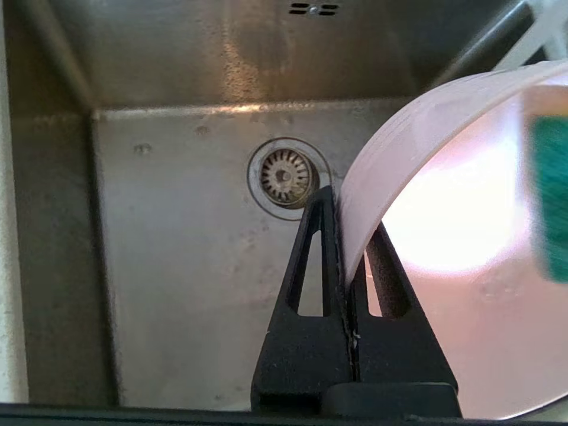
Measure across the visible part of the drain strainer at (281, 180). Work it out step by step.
Real span: about 11.2 cm
Opposite edges: (260, 205), (311, 146)
Span in pixels = sqrt((311 - 260)^2 + (205 - 146)^2) = 78 px
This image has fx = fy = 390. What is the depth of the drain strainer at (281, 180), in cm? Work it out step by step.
Depth = focal length * real span / span in pixels = 390 * 11.2 / 78 = 56.0 cm
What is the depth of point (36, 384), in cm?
22.6
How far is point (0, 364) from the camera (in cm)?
21.2
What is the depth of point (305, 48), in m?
0.45
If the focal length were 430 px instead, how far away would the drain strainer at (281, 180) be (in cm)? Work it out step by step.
Depth = focal length * real span / span in pixels = 430 * 11.2 / 78 = 61.7 cm
